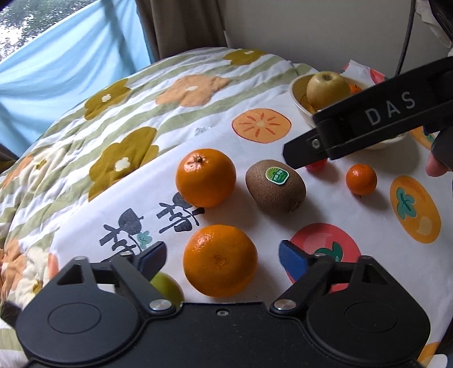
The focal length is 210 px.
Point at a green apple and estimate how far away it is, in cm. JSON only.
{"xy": [164, 282], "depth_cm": 14.6}
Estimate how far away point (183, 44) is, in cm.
113.1
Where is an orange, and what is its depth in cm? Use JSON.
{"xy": [220, 257], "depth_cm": 14.4}
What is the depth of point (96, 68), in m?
1.008
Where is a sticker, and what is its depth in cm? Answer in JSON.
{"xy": [276, 175], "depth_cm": 18.7}
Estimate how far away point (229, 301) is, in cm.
16.7
